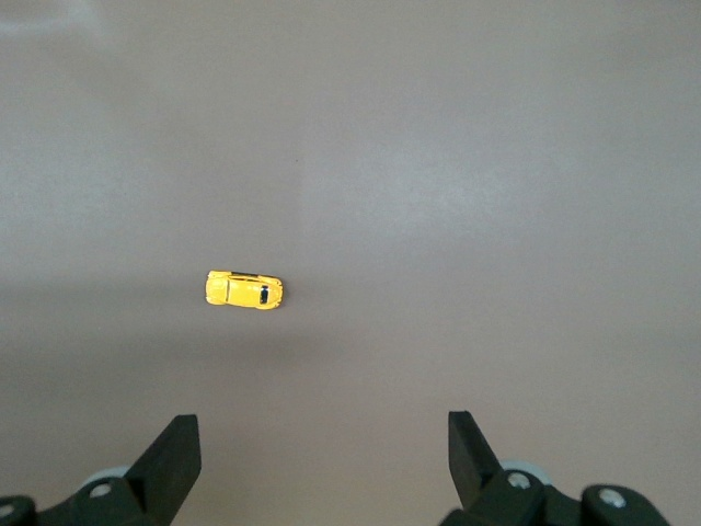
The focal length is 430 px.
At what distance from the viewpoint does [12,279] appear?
0.598 meters

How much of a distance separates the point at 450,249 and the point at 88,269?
1.683 ft

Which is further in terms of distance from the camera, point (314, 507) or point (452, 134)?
point (314, 507)

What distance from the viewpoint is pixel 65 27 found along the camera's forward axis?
56.9 cm

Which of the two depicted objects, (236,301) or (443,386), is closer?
(236,301)

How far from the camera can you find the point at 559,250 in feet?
1.945

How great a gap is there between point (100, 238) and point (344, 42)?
17.10 inches

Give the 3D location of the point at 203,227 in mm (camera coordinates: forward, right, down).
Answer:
(592, -210, -52)

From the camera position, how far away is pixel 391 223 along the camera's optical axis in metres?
0.590

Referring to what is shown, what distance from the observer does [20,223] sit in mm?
591

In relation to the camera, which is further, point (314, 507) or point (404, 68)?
point (314, 507)

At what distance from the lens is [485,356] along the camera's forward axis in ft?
1.988

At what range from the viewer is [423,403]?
2.008 ft

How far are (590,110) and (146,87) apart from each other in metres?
0.610

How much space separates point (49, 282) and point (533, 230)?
68.9 cm

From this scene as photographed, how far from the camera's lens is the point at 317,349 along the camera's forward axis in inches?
23.86

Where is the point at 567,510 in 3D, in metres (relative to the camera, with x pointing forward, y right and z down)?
(0.101, 0.052, 0.059)

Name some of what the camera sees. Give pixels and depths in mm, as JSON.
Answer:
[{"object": "car", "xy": [245, 292], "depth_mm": 569}]
